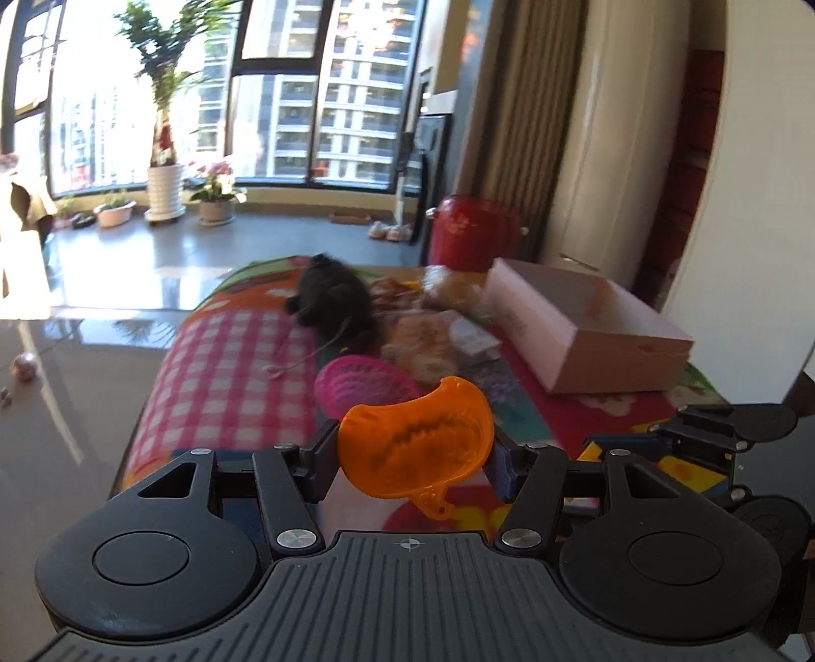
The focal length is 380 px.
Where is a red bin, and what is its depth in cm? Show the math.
Location: (473, 235)
Edges: (431, 227), (517, 243)
Size in pixels = sqrt((517 - 431)**2 + (243 - 227)**2) = 87 px
Real size ~ 25.7 cm
Distance = focal length * real size / size in pixels = 380 * 25.7 / 87 = 112.3 cm
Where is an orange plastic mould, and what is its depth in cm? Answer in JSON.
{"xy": [415, 443], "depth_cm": 12.1}
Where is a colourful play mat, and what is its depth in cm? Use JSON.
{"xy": [229, 367], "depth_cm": 30.9}
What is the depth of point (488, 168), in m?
1.144
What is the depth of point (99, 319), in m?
1.161
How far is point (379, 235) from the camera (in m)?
2.392
